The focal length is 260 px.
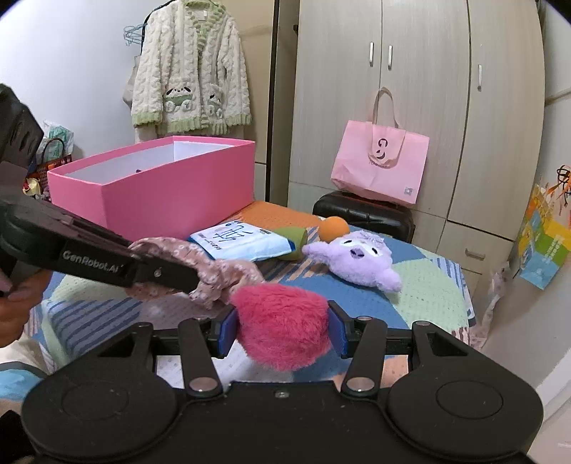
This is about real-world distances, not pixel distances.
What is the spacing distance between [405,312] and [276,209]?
28.3 cm

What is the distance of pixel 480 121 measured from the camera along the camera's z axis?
0.683 m

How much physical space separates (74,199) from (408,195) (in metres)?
0.872

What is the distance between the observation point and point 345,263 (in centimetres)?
26.3

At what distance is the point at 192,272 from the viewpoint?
0.592 feet

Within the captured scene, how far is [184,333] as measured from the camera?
86 mm

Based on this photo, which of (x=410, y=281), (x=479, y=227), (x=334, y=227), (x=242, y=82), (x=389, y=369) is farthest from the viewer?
(x=242, y=82)

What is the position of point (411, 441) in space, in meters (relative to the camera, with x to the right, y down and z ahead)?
(0.024, 0.035, 0.034)

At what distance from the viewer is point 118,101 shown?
3.828 feet

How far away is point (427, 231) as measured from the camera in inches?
37.98

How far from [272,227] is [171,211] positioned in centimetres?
15.1

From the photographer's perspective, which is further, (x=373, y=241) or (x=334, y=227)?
(x=334, y=227)

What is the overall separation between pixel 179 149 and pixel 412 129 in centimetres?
80.6

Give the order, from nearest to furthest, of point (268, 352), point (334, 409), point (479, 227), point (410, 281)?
point (334, 409)
point (268, 352)
point (410, 281)
point (479, 227)

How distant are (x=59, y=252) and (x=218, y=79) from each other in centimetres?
120.4

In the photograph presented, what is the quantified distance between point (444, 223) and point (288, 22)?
122.1cm

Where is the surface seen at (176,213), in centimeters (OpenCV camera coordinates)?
(-12.4, -4.1, 29.8)

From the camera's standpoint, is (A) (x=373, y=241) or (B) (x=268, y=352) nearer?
(B) (x=268, y=352)

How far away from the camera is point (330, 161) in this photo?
3.399 feet

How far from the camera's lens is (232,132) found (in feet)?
3.951

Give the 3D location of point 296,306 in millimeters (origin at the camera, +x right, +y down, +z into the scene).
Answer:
(8, 29, 128)

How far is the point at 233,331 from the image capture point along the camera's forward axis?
120mm

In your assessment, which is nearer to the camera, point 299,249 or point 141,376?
point 141,376
